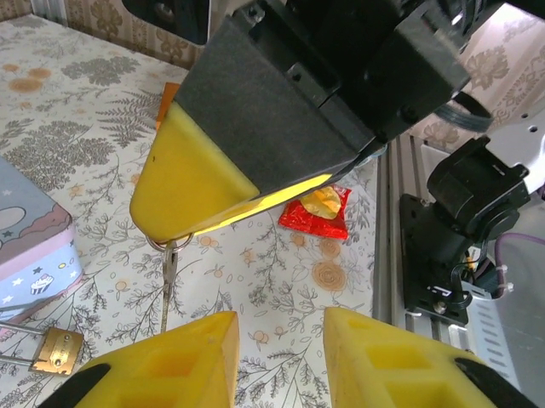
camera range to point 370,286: 36.9 cm
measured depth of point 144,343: 7.3 cm
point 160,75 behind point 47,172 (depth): 21.9 cm
